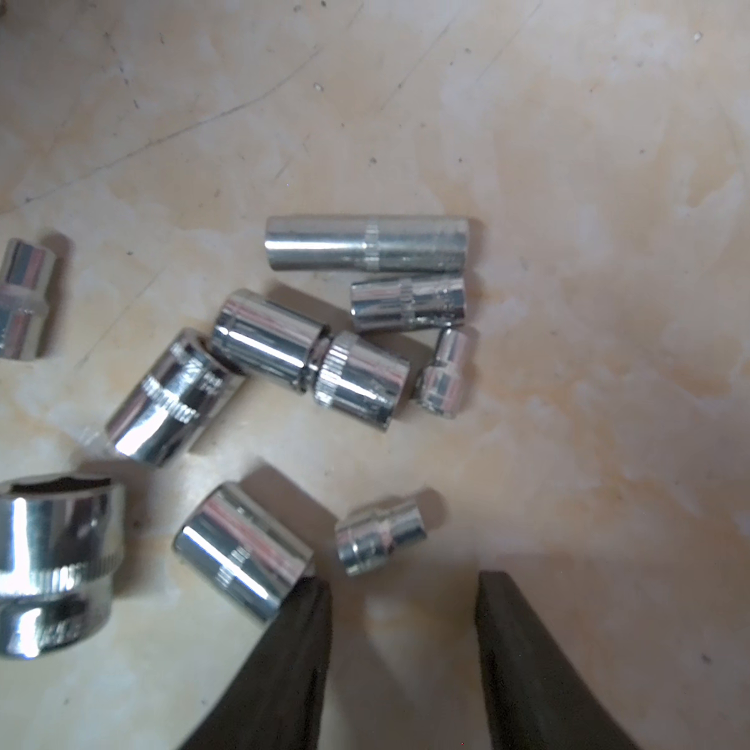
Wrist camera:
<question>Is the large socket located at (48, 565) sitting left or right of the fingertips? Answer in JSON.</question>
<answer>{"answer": "left"}</answer>
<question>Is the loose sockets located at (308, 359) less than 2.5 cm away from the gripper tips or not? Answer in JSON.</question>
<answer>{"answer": false}</answer>
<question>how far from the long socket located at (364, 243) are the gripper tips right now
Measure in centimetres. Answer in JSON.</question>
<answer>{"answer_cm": 7.8}</answer>
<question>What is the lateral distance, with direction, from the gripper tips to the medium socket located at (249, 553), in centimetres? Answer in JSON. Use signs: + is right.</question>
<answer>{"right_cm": -3.3}</answer>
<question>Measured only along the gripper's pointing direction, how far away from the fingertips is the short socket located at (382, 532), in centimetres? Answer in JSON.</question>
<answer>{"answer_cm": 0.7}</answer>
